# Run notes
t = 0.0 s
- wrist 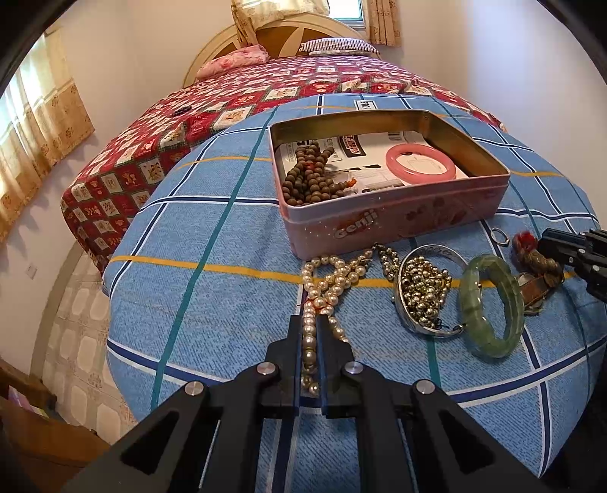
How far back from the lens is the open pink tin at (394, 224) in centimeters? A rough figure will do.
15 cm
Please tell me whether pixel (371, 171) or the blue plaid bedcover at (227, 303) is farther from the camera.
pixel (371, 171)
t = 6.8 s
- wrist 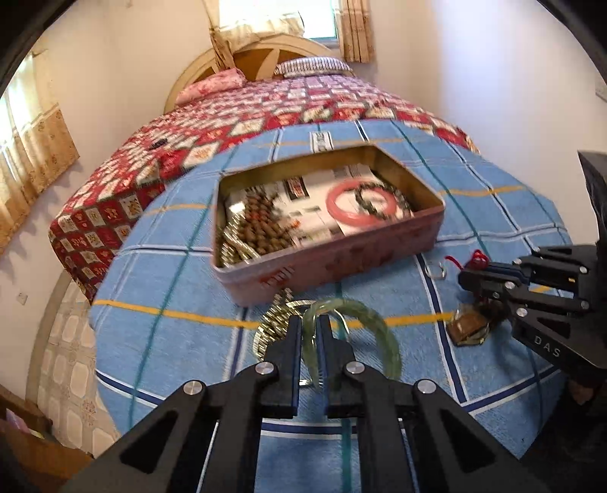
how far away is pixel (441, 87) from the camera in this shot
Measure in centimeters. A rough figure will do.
139 cm
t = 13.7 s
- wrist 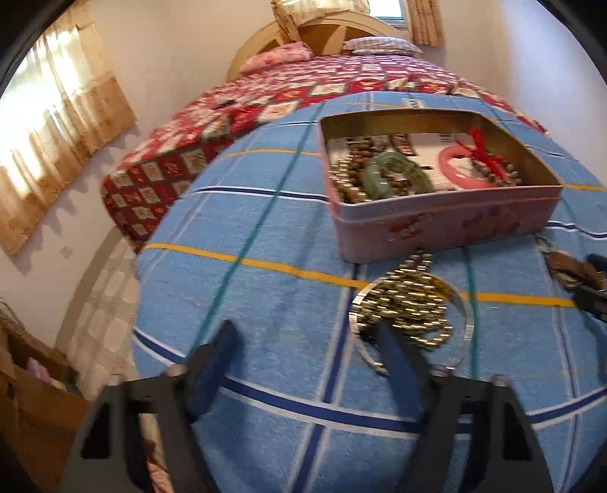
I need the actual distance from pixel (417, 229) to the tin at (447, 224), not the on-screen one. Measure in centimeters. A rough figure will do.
2 cm
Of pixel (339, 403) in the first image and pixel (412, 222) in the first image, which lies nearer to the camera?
pixel (339, 403) in the first image
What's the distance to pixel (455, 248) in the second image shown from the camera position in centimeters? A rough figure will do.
20 cm
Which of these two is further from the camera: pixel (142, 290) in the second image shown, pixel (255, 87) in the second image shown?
pixel (255, 87) in the second image shown
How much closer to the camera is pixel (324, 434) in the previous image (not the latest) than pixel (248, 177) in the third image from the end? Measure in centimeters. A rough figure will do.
12 cm
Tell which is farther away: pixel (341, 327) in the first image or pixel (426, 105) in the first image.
pixel (426, 105) in the first image
